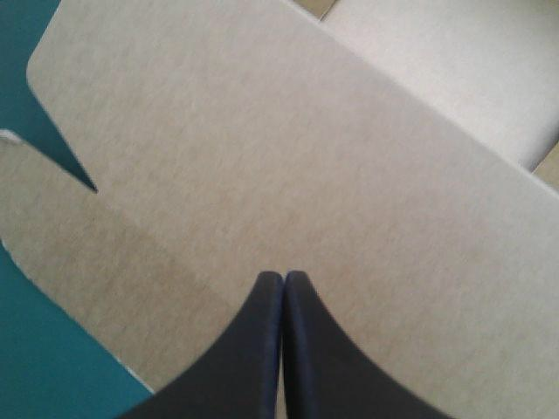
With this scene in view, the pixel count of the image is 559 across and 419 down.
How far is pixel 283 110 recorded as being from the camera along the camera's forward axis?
0.919ft

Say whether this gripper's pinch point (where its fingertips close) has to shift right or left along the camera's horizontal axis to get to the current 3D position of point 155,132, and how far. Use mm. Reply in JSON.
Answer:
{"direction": "left", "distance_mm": 86}

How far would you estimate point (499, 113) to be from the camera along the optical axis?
1.070 ft

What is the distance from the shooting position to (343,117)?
0.275 metres

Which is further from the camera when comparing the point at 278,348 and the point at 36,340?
the point at 36,340

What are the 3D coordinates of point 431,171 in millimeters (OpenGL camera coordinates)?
(95, 11, -267)

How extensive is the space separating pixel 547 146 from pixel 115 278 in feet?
1.088

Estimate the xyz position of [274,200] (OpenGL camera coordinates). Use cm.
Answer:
(-0.3, -0.7, -27.9)

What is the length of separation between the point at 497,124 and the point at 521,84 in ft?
0.120

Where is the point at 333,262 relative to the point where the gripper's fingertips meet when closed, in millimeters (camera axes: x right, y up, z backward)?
(33, -14, -149)

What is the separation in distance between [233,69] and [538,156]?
0.756ft

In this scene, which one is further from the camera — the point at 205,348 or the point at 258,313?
the point at 205,348

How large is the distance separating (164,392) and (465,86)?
1.076ft

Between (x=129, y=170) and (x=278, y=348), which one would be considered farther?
(x=129, y=170)

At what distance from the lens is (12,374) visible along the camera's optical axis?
0.322 metres

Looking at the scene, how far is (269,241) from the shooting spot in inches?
10.98

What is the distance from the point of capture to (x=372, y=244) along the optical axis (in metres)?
0.269

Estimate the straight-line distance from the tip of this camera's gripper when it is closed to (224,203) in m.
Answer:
0.169

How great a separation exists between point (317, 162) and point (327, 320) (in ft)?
0.623

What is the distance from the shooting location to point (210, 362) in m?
0.075

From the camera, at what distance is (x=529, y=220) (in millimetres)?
259

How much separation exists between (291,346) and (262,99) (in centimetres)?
21.0

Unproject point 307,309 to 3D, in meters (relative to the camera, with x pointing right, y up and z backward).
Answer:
(0.006, -0.027, -0.095)

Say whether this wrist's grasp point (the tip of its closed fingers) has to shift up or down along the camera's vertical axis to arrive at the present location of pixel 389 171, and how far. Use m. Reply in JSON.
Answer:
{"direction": "up", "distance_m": 0.043}

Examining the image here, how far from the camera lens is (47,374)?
0.321 metres
